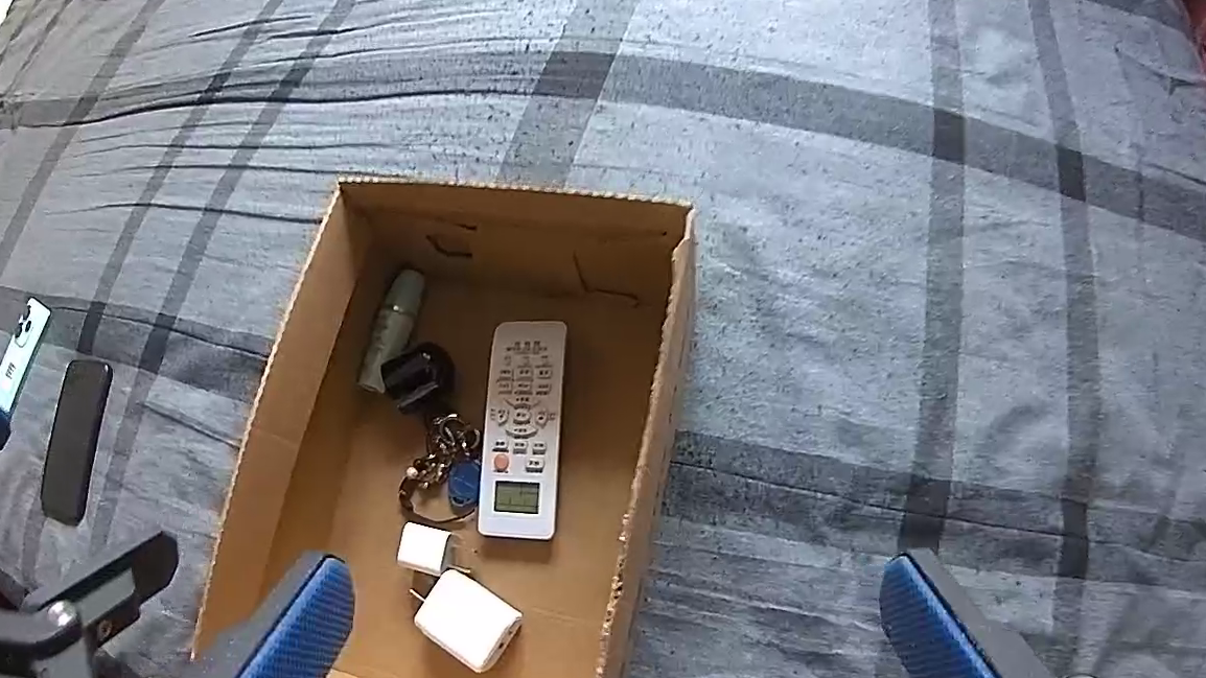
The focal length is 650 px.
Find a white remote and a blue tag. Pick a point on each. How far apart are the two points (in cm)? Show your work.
White remote: at (525, 429), depth ≈ 38.3 cm
Blue tag: at (463, 490), depth ≈ 39.1 cm
Difference across the image ≈ 5.7 cm
Depth difference = 39.1 - 38.3 = 0.8 cm
Distance = √(difference across the image² + depth difference²) = √(5.7² + 0.8²) = 5.8 cm
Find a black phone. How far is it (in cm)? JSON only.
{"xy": [77, 440], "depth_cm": 43.4}
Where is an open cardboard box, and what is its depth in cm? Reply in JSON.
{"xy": [258, 419], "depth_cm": 31.2}
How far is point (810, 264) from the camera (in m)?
0.421
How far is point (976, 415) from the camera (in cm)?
37.2
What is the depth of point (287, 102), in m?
0.541
